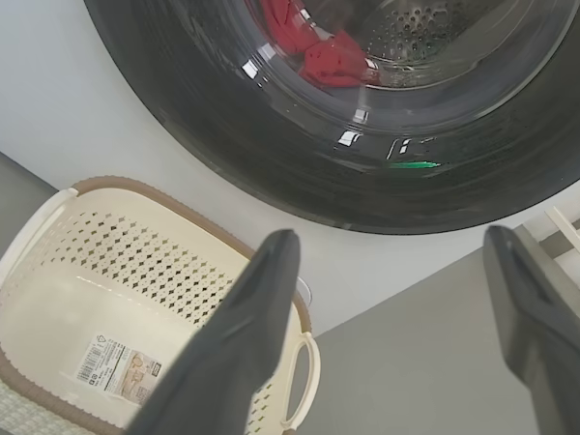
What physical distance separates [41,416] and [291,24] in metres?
0.39

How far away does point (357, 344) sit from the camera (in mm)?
849

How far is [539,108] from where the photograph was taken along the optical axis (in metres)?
0.38

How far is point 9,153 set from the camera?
57.6 cm

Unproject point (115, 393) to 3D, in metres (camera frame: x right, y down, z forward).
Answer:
(-0.178, 0.184, 0.543)

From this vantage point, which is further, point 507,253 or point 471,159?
point 471,159

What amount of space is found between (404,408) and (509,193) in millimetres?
553

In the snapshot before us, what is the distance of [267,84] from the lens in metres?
0.46

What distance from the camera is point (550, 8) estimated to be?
357 mm

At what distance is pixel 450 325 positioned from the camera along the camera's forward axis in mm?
1111

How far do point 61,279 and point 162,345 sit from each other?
0.436 feet

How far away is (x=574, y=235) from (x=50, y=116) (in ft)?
5.54

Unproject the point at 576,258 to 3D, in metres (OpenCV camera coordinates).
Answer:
(1.169, 0.178, 1.768)

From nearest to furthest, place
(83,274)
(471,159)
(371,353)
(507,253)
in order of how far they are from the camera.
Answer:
(507,253) → (471,159) → (83,274) → (371,353)

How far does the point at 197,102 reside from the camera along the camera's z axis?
444mm

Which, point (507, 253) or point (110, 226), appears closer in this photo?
point (507, 253)

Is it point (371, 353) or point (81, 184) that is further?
point (371, 353)

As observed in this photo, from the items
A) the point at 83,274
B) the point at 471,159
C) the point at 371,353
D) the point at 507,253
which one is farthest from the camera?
the point at 371,353

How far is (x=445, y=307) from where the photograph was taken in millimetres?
1133

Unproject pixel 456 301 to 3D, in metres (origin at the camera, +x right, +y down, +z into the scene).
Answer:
(0.436, 0.225, 1.201)

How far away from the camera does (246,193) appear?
0.55m

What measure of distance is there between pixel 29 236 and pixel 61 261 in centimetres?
17.7

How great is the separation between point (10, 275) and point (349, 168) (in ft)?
0.94
